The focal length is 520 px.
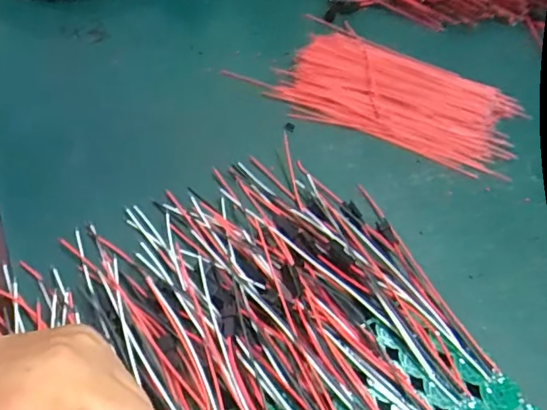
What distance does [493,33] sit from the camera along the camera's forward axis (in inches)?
17.85

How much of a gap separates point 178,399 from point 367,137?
0.22 meters

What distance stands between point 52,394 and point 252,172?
0.654 feet

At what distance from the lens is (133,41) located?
16.83 inches

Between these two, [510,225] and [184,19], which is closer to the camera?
[510,225]

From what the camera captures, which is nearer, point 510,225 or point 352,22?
point 510,225

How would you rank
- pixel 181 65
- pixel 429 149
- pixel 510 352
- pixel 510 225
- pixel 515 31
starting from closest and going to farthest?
pixel 510 352 < pixel 510 225 < pixel 429 149 < pixel 181 65 < pixel 515 31

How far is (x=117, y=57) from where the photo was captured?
0.42 m

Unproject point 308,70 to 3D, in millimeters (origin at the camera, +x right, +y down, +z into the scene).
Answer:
(26, -102, 397)

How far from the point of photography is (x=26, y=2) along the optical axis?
1.521ft

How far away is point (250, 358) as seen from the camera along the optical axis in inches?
10.17

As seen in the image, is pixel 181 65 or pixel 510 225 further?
pixel 181 65

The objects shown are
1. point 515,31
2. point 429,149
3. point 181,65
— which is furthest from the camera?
point 515,31

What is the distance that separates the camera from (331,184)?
34.5 centimetres

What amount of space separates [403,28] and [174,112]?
22.0 centimetres

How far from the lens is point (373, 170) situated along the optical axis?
35.5cm

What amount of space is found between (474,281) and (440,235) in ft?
0.11

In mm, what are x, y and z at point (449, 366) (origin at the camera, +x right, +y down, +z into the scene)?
(90, 82, 267)

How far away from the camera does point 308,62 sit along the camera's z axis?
401mm

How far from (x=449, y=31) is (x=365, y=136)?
6.31 inches

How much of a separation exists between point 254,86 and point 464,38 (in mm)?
198

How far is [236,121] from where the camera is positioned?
37.3cm

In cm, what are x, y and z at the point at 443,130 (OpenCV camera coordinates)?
(12.2, -5.3, 37.5)
